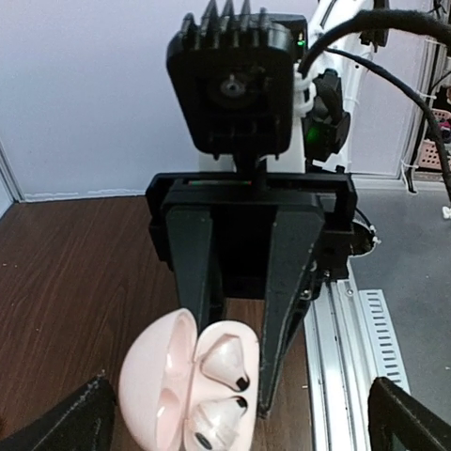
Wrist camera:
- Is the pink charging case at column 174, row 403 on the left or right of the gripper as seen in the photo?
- Should be left.
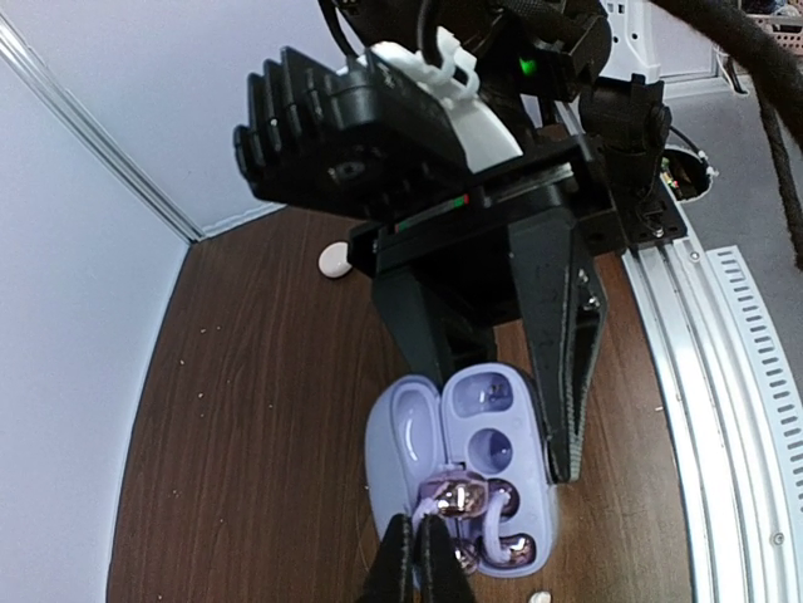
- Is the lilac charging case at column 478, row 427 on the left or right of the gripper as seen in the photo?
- Should be right.
